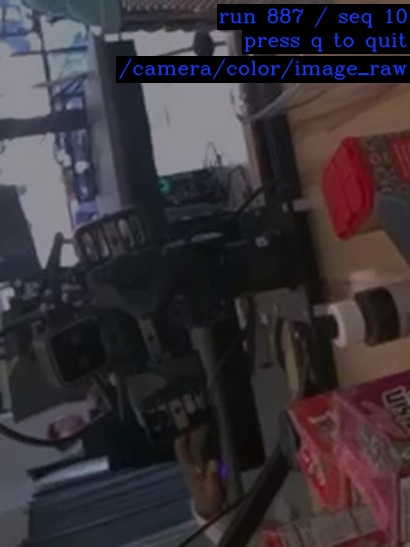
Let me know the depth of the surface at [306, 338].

roughly 77.5cm

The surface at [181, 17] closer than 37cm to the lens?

no

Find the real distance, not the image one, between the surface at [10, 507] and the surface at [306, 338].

roughly 474.6cm

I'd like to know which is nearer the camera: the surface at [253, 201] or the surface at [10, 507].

the surface at [253, 201]

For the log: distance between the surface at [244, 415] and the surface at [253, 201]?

roughly 40.4cm

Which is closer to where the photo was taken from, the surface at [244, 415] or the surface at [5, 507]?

the surface at [244, 415]

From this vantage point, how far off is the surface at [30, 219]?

roughly 122.8cm

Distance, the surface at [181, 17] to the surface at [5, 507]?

roughly 497.8cm

